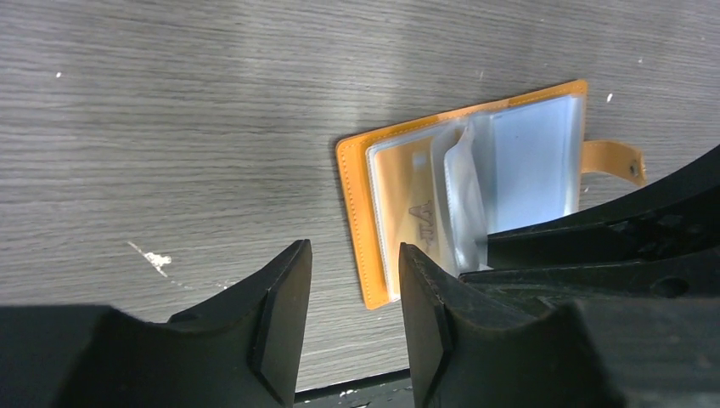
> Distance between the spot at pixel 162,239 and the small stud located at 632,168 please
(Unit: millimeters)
247
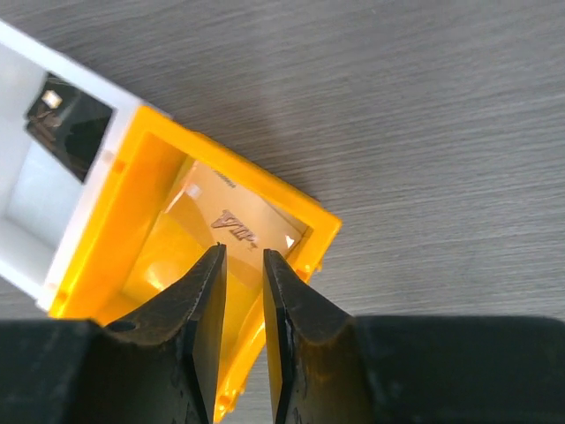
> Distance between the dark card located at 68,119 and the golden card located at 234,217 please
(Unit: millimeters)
138
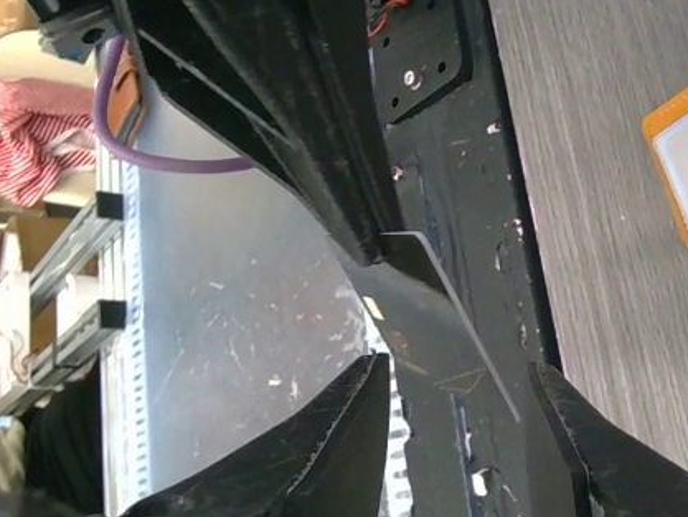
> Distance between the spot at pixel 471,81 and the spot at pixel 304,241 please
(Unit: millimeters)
172
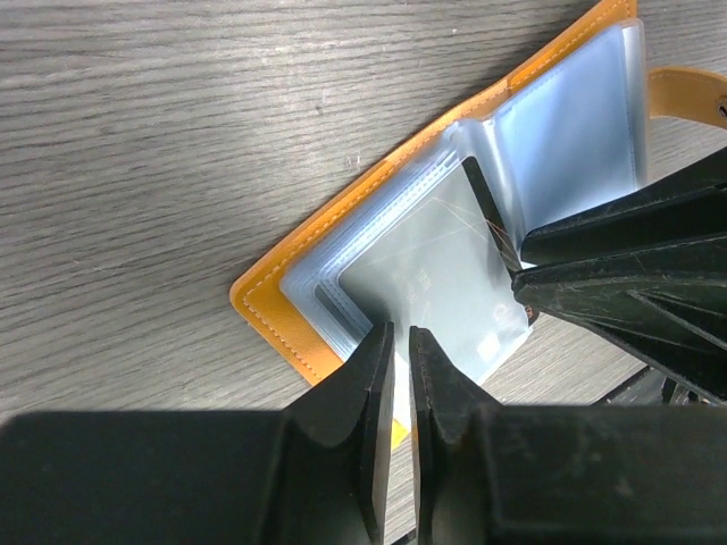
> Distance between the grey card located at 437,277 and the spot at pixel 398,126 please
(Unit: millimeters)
49
